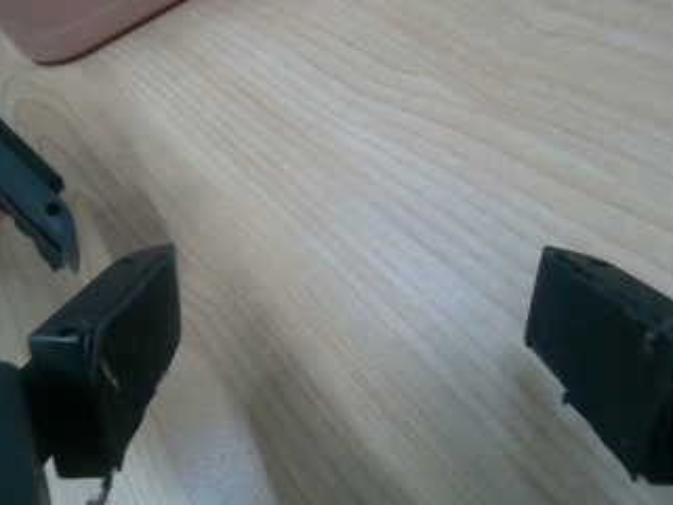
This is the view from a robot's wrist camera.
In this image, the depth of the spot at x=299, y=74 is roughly 7.4 inches.
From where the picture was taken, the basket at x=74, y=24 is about 8.5 inches away.
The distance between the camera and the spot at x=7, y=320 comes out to 5.5 inches.
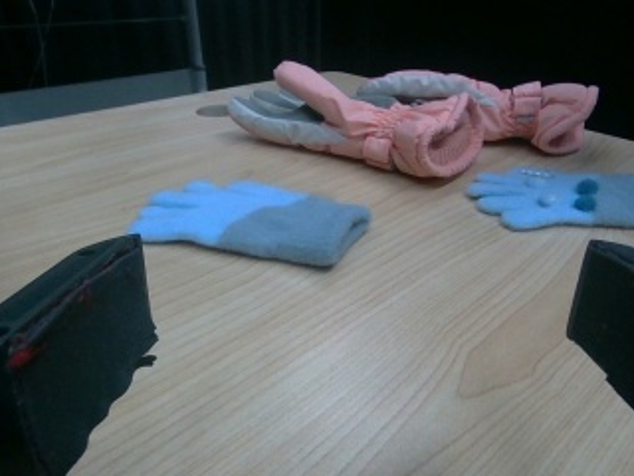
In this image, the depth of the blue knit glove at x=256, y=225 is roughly 9.5 inches.
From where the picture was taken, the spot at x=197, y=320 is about 7.5 inches away.
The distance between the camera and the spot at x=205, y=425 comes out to 5.8 inches.
